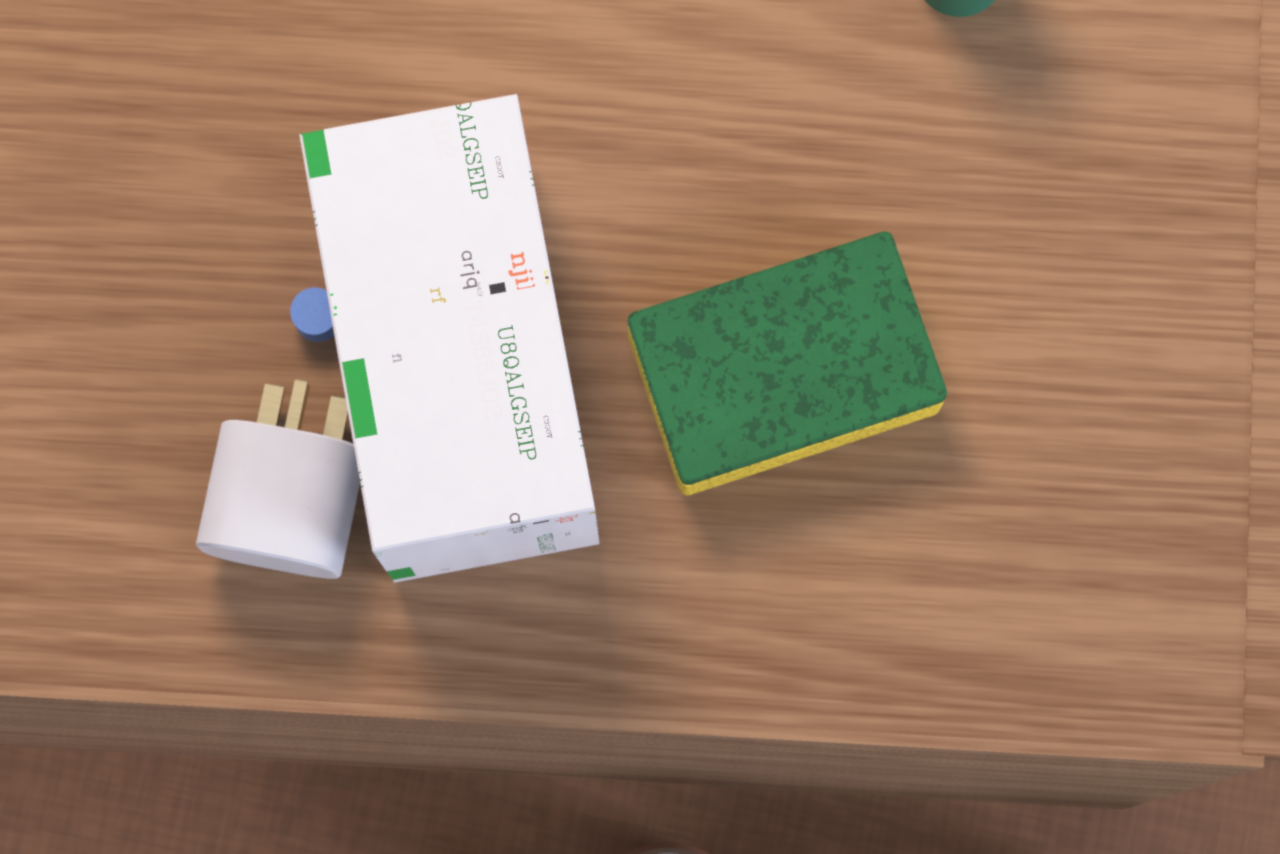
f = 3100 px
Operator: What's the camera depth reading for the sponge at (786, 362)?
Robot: ~0.993 m.
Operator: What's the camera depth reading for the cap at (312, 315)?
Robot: ~1.013 m.
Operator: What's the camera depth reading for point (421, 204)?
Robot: ~0.948 m.
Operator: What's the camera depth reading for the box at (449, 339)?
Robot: ~0.941 m.
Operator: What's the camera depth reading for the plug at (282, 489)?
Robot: ~0.975 m.
